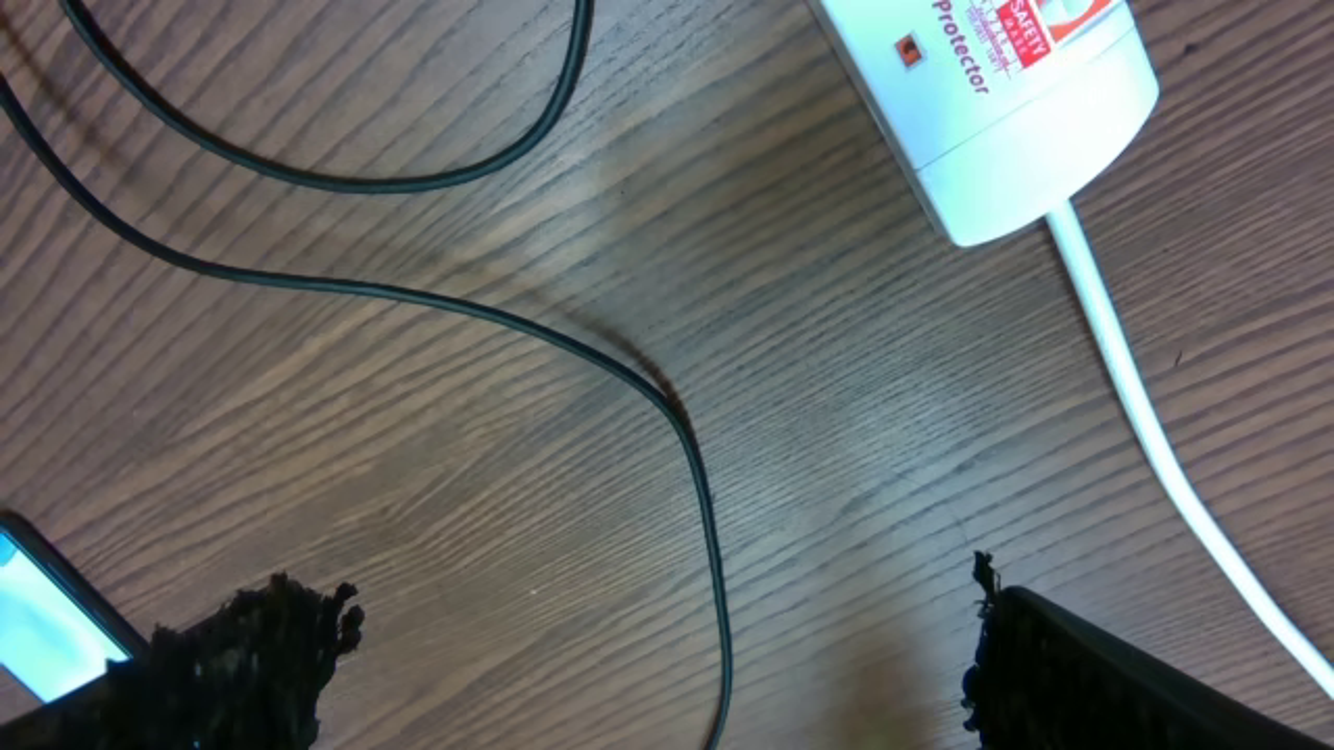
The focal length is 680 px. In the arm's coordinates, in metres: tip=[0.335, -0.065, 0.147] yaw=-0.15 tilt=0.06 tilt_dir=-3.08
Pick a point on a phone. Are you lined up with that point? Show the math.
Phone: pixel (67, 634)
Where the gripper would land: (689, 281)
Offset right in the picture: about -0.296 m
Offset up in the picture: about -0.182 m
Picture right, in the arm's axes = (cos(yaw), sin(yaw)) = (cos(-0.15), sin(-0.15)) = (0.989, -0.149)
Picture up, in the arm's axes = (-sin(yaw), cos(yaw)) = (0.149, 0.989)
Move = offset right * picture right + offset up * picture up = -0.296 * (0.989, -0.149) + (-0.182) * (0.149, 0.989) = (-0.320, -0.136) m
Goal = tip + move = (0.335, -0.065) + (-0.320, -0.136) = (0.015, -0.201) m
Distance to move = sqrt((-0.320)^2 + (-0.136)^2) = 0.348 m
Lined up (within 0.02 m)? 0.348 >= 0.02, so no
